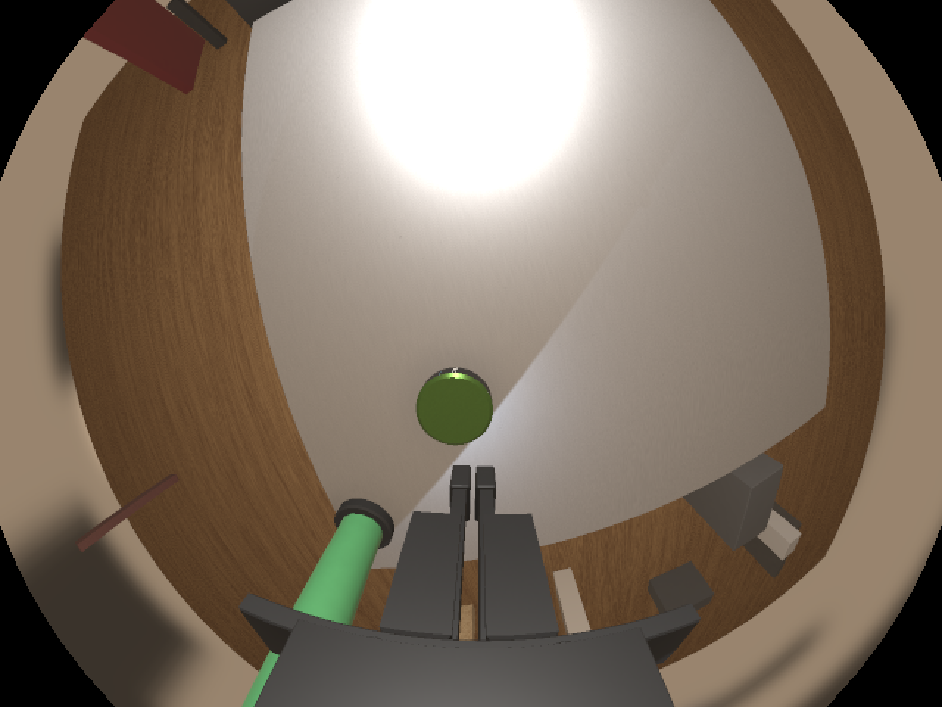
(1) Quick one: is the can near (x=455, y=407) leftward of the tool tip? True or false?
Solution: true
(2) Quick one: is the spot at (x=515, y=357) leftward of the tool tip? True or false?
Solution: false
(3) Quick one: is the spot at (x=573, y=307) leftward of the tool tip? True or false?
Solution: false
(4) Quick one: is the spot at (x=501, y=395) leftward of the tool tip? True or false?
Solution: false
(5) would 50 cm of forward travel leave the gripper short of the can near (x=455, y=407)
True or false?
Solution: false
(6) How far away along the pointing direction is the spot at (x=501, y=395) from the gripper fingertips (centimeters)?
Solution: Close to 24.2 cm.
